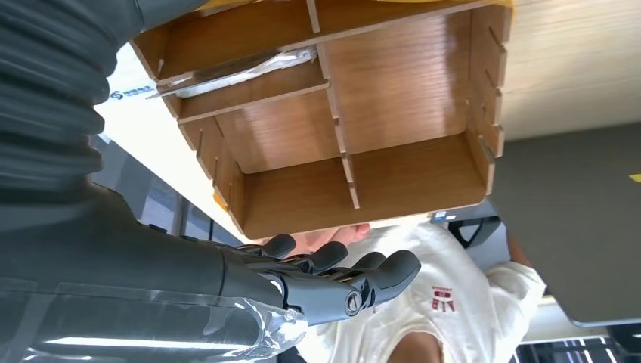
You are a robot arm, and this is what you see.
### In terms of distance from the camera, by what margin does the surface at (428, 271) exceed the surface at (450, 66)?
537 mm

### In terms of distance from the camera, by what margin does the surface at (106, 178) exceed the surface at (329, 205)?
931 mm

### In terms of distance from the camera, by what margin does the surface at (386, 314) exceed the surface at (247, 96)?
509 mm

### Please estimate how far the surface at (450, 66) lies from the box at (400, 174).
83 mm

